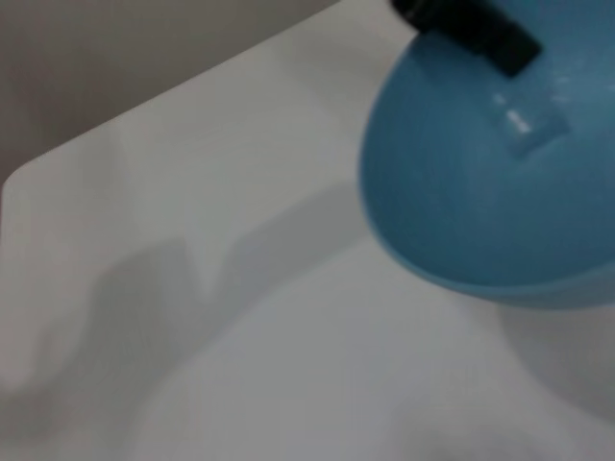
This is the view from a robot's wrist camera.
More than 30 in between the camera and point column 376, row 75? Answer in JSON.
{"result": false}
